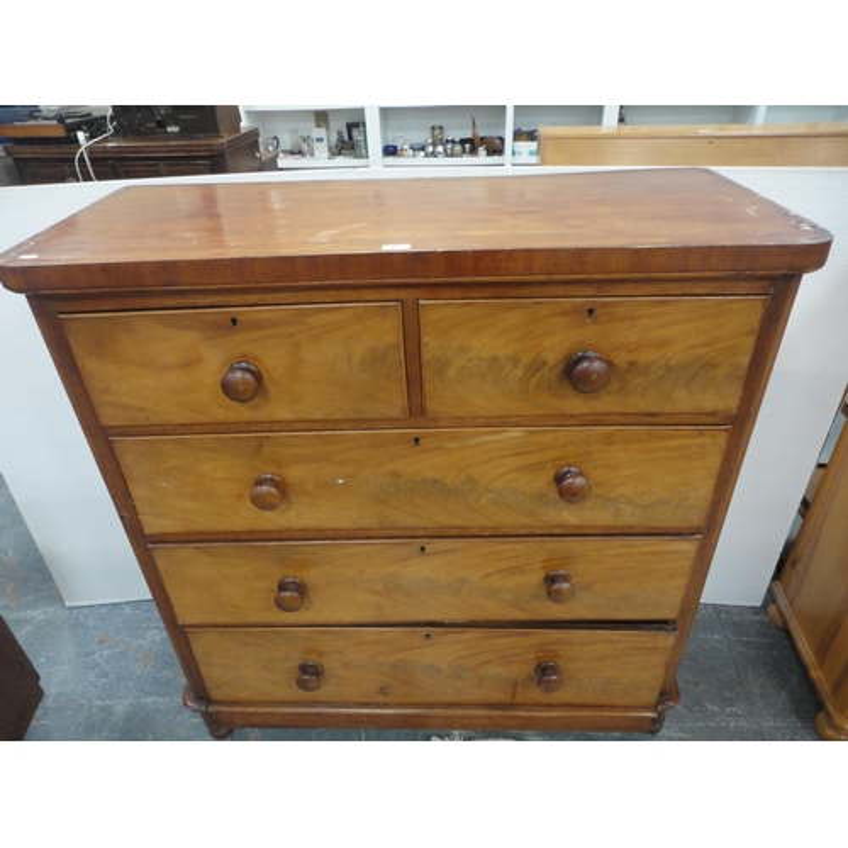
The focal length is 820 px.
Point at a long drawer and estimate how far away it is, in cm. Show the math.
Position in the image: (423, 479)
Endpoints: (128, 479), (718, 468)
Size in pixels = sqrt((718 - 128)^2 + (479 - 468)^2) = 590 px
True size: about 96.0 cm
Distance = focal length * true size / size in pixels = 820 * 96.0 / 590 = 133.4 cm
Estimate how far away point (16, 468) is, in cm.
173.0
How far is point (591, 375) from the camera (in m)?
1.22
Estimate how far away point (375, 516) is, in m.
1.36
